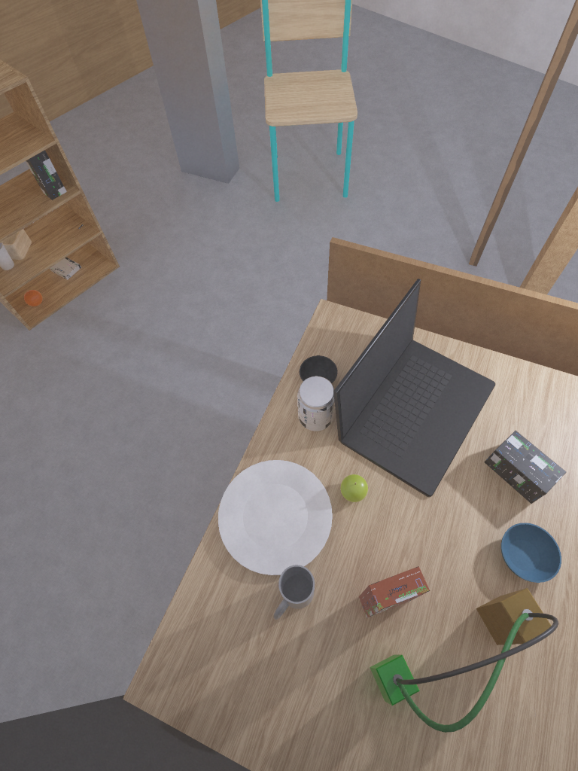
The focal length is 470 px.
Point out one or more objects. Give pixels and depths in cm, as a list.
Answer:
- mug [295, 589]: 96.0 cm
- bowl [318, 368]: 121.8 cm

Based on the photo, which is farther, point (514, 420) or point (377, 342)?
point (514, 420)

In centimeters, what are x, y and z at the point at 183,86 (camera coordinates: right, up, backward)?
(-51.8, 146.4, -230.4)

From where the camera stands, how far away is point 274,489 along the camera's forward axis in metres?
1.064

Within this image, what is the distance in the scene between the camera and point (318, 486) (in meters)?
1.051

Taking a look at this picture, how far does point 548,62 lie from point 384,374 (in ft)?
10.532

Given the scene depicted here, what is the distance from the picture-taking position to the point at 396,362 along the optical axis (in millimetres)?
1209

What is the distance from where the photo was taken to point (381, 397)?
3.807ft

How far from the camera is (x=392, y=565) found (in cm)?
98.0

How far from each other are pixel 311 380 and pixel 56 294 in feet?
5.900

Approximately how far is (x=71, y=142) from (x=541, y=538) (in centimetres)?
330.6

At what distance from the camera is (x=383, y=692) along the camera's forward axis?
0.831 meters

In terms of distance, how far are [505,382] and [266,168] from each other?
2.141 meters

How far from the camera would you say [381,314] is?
1.421 m

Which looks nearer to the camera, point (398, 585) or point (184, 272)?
point (398, 585)

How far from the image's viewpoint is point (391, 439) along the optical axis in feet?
3.623

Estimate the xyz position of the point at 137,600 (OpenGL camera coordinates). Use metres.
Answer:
(-0.526, -0.746, -1.634)

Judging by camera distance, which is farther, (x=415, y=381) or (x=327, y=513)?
(x=415, y=381)
